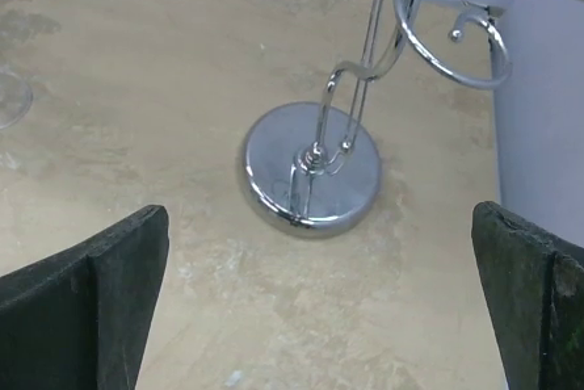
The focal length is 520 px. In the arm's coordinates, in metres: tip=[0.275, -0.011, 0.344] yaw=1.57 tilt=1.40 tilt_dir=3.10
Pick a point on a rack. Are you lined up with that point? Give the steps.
Rack: pixel (315, 184)
Spot straight below the gripper: (237, 362)
Error right in the image ≈ 0.065 m
Error up in the image ≈ 0.166 m
Image right, in the arm's axes = (cos(yaw), sin(yaw)) = (cos(1.57), sin(1.57)) = (0.001, 1.000)
Image up, in the arm's axes = (-sin(yaw), cos(yaw)) = (-1.000, 0.001)
Move = error right · image right + error up · image up = 0.065 · (0.001, 1.000) + 0.166 · (-1.000, 0.001) = (-0.166, 0.065) m
Goal = tip + move = (0.275, -0.011) + (-0.166, 0.065) = (0.109, 0.054) m
Length of the move = √((-0.166)² + 0.065²) = 0.178 m
Lined up (within 0.02 m)? 0.178 ≥ 0.02, so no
